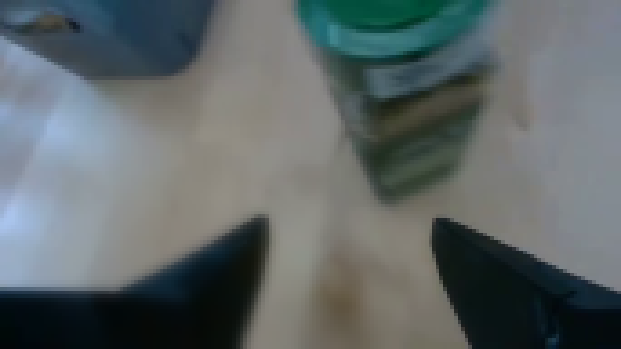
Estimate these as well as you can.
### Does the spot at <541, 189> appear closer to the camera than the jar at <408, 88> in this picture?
nope

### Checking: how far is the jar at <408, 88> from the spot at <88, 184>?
21.9 centimetres

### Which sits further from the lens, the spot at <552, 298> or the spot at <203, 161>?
the spot at <203, 161>

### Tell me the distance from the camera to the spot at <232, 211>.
17.7 centimetres

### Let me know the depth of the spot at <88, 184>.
20.9 centimetres

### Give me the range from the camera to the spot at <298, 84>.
19.4 centimetres

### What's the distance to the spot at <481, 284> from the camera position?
7.5 centimetres

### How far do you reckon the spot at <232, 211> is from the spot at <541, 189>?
15.5 centimetres

